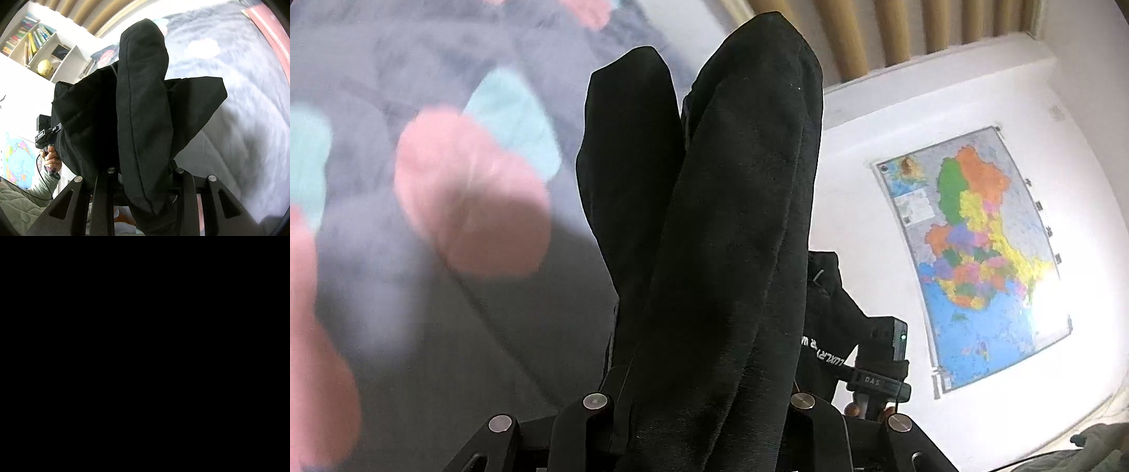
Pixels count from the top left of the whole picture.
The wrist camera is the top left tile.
Tell which is farther away: the white bookshelf near column 60, row 52 or point column 227, row 117. Answer in JSON. -> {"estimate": "white bookshelf near column 60, row 52"}
The grey bedspread near column 235, row 127 from the white bookshelf near column 60, row 52, distance, in centimeters? Answer in JSON. -> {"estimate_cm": 161.8}
Could you estimate how far point column 186, row 162 is from the camera, in centimeters? Answer in JSON. -> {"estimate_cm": 24.5}
For point column 56, row 157 and the grey bedspread near column 235, row 127, how much farther from the camera is the first, in centimeters? Answer in JSON. -> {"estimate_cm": 9.1}
